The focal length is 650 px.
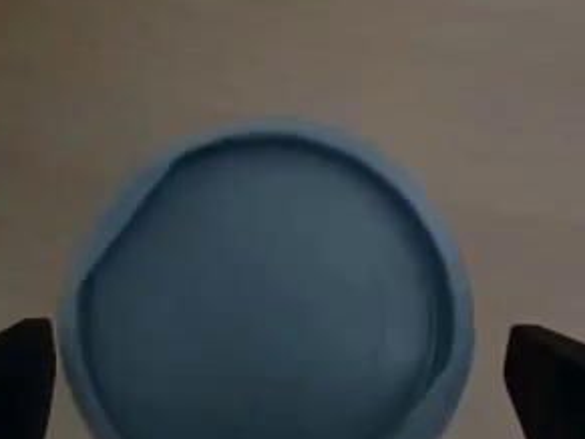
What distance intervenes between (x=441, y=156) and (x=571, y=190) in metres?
0.03

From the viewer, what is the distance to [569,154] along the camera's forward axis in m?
0.17

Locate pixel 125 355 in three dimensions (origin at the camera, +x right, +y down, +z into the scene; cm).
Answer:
(-2.5, 2.0, 9.5)

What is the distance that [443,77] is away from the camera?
6.43 inches

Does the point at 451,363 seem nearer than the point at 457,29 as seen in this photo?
Yes

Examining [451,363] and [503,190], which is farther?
[503,190]

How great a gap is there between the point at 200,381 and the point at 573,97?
12.1 cm

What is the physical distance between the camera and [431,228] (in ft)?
0.32

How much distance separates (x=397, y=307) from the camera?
0.319ft

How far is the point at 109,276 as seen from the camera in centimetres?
9.7

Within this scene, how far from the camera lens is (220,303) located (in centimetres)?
9.7

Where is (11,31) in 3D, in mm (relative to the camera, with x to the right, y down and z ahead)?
(-68, -45, 153)

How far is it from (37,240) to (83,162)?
0.02 meters

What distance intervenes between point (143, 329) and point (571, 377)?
62mm

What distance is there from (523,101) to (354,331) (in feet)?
0.31

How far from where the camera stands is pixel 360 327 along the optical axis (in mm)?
97

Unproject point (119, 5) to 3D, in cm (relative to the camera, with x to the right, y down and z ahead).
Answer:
(-4.2, -5.2, 15.6)

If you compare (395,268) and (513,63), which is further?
(513,63)

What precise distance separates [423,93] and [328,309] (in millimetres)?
83

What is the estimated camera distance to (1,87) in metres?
0.15

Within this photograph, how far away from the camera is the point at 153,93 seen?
0.16 metres
